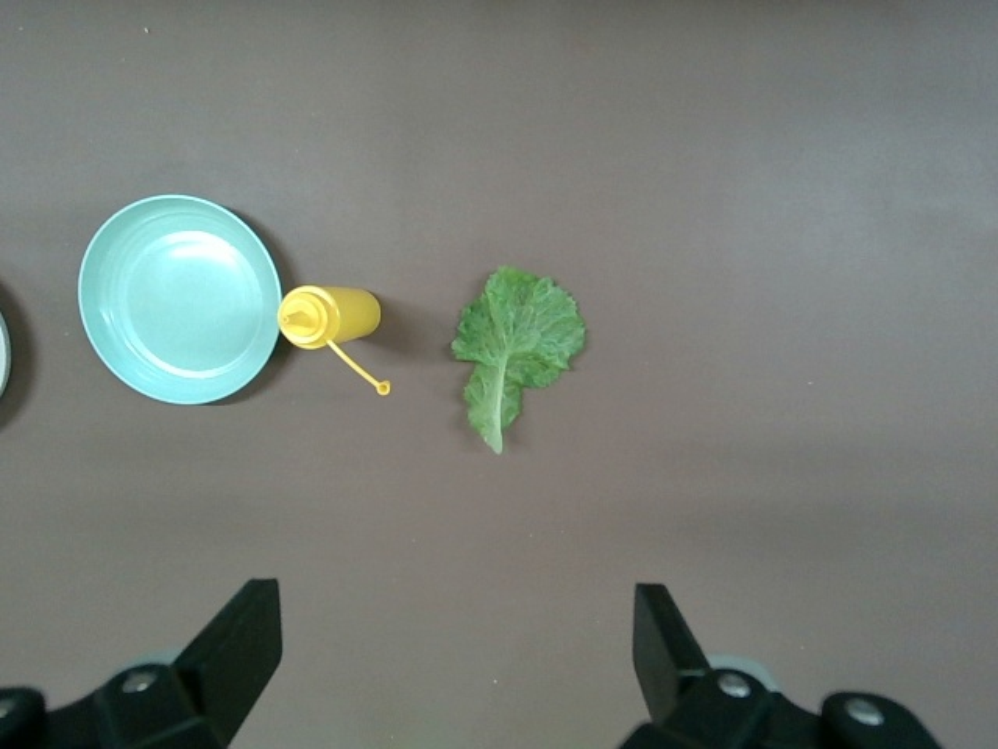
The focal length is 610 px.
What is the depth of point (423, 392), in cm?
60.4
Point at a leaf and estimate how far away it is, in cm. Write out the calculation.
Position in the image: (521, 334)
Edges: (466, 400), (557, 286)
Span in pixels = √((557 − 466)² + (400 − 286)²) = 146 px
Real span ≈ 14.1 cm
Depth = focal length × real span / span in pixels = 610 × 14.1 / 146 = 58.9 cm
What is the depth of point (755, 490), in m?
0.60
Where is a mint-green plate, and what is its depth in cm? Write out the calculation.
Position in the image: (178, 280)
Edges: (179, 195), (179, 403)
Span in pixels = 403 − 195 = 208 px
Real span ≈ 19.9 cm
Depth = focal length × real span / span in pixels = 610 × 19.9 / 208 = 58.4 cm
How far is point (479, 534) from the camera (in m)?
0.62
